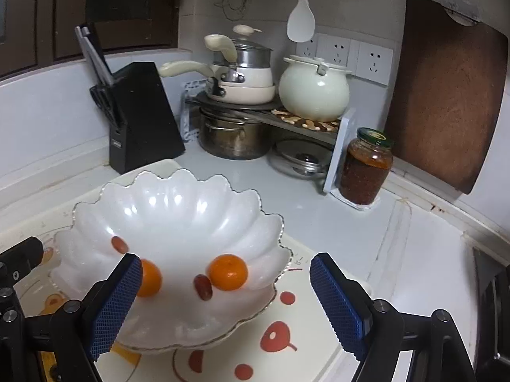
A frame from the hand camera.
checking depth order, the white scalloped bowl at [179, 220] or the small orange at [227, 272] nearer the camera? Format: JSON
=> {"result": "small orange"}
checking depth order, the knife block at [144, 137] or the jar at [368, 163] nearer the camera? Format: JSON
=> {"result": "jar"}
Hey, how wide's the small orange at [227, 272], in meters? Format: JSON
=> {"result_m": 0.045}
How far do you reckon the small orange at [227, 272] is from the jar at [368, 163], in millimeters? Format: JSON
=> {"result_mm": 337}
